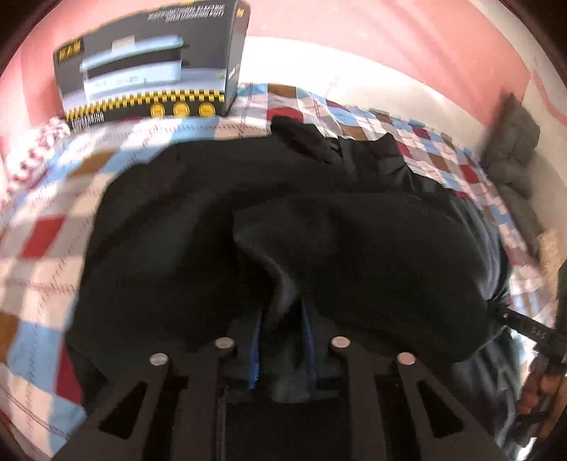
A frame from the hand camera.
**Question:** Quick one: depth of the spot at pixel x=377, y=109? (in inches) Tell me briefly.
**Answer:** Somewhere near 20.5 inches.

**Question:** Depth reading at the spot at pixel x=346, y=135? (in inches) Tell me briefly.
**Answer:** Its depth is about 15.2 inches.

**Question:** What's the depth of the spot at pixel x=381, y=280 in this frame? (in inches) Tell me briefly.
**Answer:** The camera is 5.9 inches from the spot at pixel x=381, y=280.

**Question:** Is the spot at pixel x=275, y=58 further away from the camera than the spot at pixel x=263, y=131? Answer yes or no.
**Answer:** Yes.

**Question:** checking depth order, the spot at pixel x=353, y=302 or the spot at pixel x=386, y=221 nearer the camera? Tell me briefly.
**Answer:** Pretty sure it's the spot at pixel x=353, y=302.

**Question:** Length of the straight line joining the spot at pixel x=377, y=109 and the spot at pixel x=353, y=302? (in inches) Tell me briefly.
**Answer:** Straight line: 25.1 inches.

